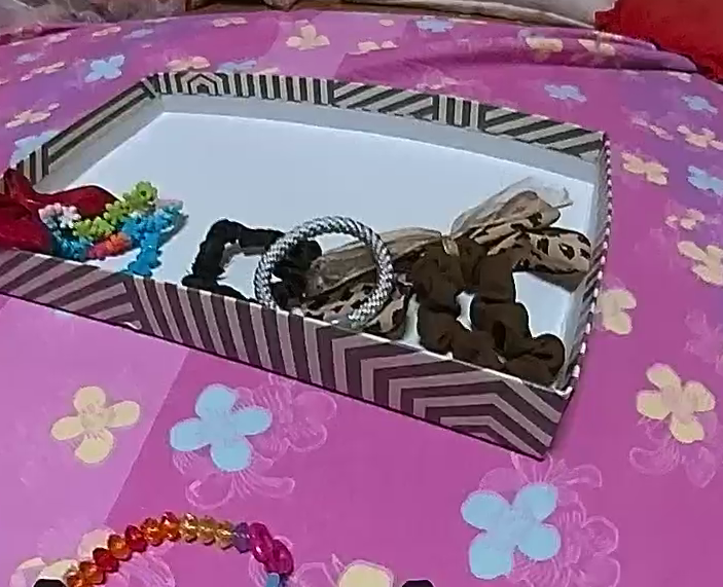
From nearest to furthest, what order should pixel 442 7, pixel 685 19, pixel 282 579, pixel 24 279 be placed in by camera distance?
pixel 282 579 < pixel 24 279 < pixel 685 19 < pixel 442 7

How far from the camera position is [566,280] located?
30.4 cm

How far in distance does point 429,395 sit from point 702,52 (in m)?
0.65

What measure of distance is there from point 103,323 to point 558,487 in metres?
0.21

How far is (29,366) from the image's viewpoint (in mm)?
262

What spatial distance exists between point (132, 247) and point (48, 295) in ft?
0.19

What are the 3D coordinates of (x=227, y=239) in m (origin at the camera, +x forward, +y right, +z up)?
(0.309, -0.065, 0.028)

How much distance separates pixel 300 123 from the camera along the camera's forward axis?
43.7 centimetres

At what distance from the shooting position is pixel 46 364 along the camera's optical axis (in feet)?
0.86

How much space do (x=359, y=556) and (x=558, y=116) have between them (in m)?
0.40

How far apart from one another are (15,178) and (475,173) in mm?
273

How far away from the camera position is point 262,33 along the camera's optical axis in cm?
64.2

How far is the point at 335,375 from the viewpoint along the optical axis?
241 mm

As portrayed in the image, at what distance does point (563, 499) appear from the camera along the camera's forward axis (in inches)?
8.39

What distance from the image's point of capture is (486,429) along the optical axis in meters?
0.23

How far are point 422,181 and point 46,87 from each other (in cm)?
42.9

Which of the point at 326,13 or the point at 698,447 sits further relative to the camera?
the point at 326,13

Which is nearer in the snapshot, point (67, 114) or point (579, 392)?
point (579, 392)

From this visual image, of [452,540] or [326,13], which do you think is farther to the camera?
[326,13]

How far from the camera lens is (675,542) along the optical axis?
7.82 inches

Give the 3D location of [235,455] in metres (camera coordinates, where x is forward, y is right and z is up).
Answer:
(0.225, -0.046, -0.060)

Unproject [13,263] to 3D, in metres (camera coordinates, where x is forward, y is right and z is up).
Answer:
(0.277, -0.166, 0.021)

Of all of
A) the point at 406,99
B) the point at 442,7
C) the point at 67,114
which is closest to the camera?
the point at 406,99
